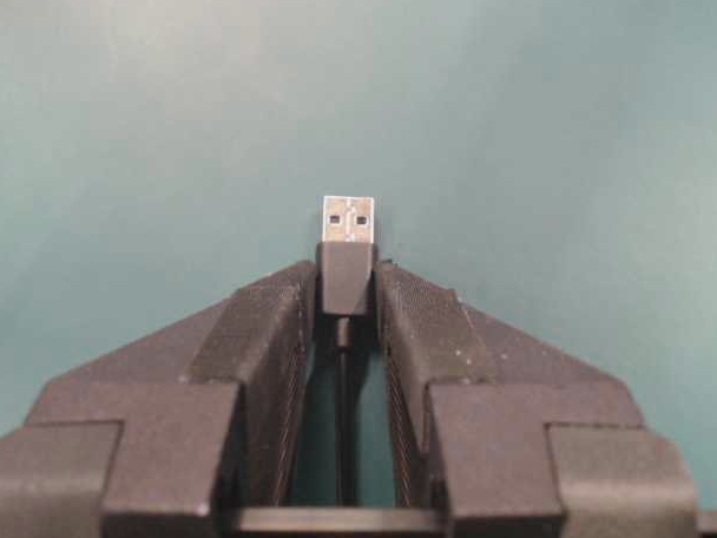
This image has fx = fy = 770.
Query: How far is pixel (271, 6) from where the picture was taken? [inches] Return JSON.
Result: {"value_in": 7.0}
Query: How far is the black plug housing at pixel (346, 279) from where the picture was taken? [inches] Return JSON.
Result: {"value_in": 6.5}
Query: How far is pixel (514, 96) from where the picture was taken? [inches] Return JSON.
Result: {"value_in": 6.8}
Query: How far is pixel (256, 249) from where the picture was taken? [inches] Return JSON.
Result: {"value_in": 6.2}
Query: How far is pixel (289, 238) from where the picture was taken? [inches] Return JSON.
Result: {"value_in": 6.3}
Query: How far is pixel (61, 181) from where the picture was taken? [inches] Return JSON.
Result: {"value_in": 6.4}
